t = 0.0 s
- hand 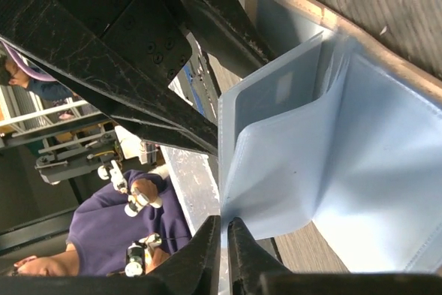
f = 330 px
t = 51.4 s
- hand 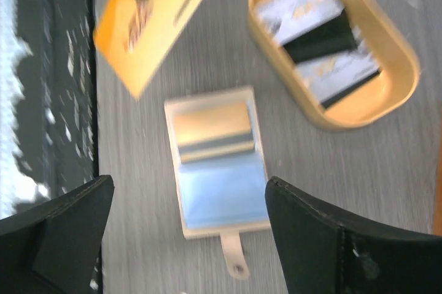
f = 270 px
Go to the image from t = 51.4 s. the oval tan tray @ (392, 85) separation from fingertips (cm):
26
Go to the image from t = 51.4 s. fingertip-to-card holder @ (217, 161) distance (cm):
15
